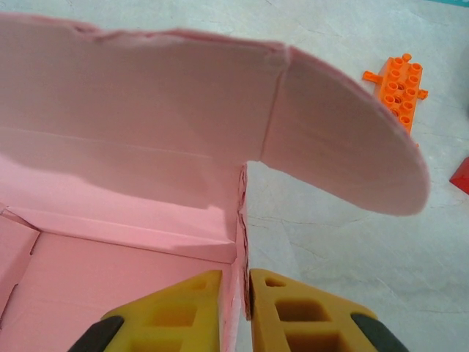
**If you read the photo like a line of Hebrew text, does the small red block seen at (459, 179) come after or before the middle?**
Before.

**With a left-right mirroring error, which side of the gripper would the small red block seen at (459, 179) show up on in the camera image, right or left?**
Left.

